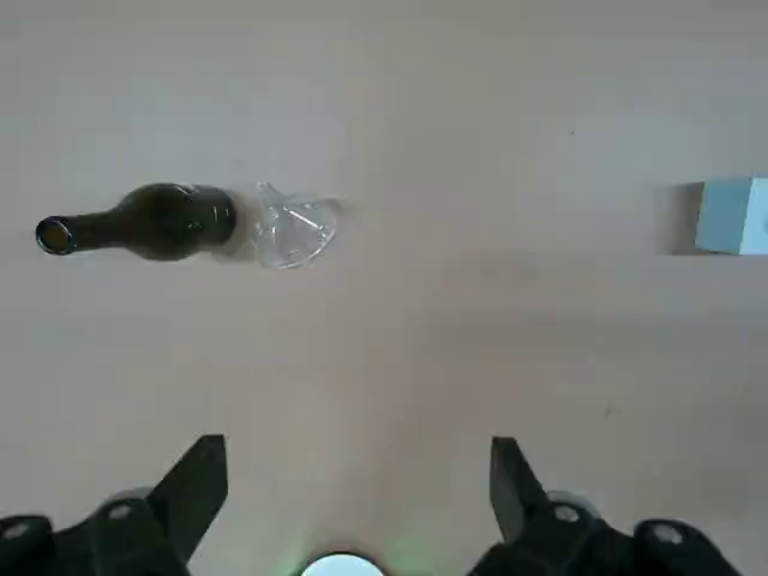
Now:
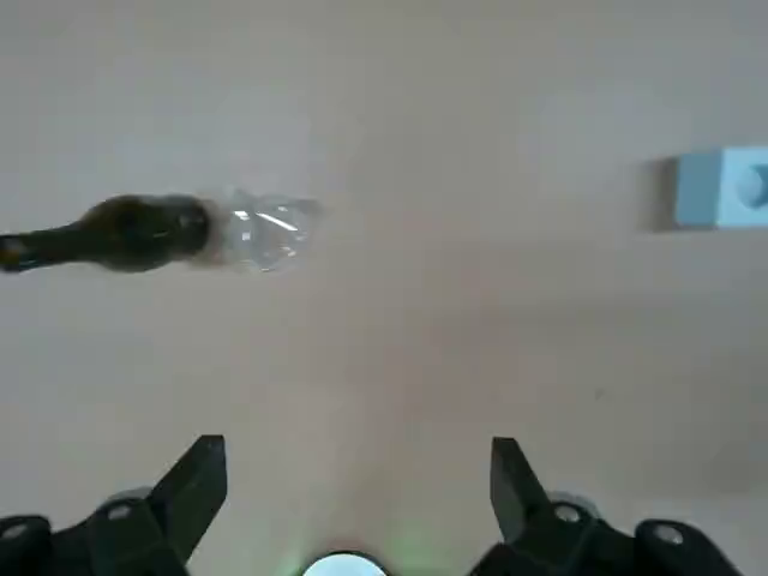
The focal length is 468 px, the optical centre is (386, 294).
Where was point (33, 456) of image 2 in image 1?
[39, 437]
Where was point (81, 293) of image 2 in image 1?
[100, 277]
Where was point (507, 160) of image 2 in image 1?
[535, 174]
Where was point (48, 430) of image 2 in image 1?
[57, 412]
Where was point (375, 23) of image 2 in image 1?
[415, 30]
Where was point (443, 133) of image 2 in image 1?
[474, 143]
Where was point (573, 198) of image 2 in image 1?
[596, 216]
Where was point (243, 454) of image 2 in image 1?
[251, 448]
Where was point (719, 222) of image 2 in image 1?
[741, 249]
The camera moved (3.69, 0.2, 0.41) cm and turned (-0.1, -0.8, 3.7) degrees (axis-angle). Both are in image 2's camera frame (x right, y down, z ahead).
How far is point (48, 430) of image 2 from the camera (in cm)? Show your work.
Same point in image 1: (57, 412)
Lens distortion: small
With the camera's turn undone = (57, 412) rotated by (0.1, 0.8, -3.7) degrees = (75, 431)
Parallax in x = 75 − 48 = 27 px
Pixels from centre = 75 − 386 = -311 px
Depth = (focal length × move right − pixels from centre × move ahead) / parallax = (468 × 3.69 − (-311) × 0.41) / 27 = (1726.92 − (-127.51)) / 27 = 1854.43 / 27 = 68.7 cm
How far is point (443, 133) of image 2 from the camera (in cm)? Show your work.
Same point in image 1: (474, 143)
Lens distortion: small
With the camera's turn undone = (474, 143) rotated by (0.1, 0.8, -3.7) degrees = (471, 136)
Parallax in x = 471 − 443 = 28 px
Pixels from centre = 471 − 386 = 85 px
Depth = (focal length × move right − pixels from centre × move ahead) / parallax = (468 × 3.69 − 85 × 0.41) / 28 = (1726.92 − 34.85) / 28 = 1692.07 / 28 = 60.4 cm
